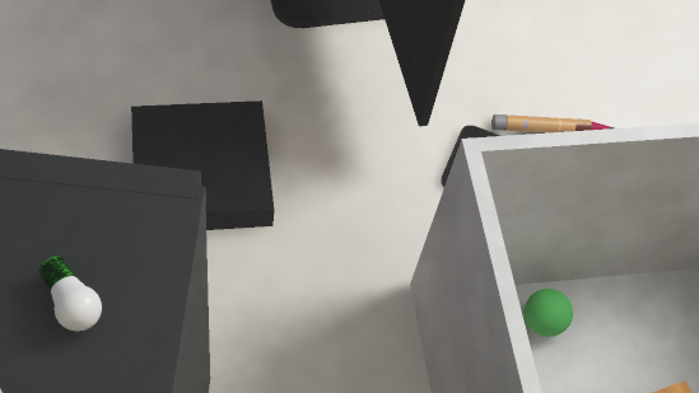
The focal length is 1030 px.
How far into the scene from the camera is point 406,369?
32.75 inches

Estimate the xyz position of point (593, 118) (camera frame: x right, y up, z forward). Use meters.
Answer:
(0.235, 0.075, 0.986)

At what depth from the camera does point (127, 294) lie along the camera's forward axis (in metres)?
0.523

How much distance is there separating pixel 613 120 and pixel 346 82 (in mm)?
258

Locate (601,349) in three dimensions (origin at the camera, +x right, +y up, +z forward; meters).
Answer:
(0.211, -0.128, 0.857)

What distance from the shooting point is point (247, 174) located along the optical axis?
87.8 centimetres

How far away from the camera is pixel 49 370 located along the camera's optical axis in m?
0.498

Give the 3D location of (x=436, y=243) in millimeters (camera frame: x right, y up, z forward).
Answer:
(65, -36, 774)

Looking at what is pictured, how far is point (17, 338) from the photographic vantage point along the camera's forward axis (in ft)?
1.654

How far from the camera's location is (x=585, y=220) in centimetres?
79.3

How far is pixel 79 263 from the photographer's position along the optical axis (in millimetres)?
529

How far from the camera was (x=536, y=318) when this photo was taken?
0.832m

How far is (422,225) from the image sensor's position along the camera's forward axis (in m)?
0.904
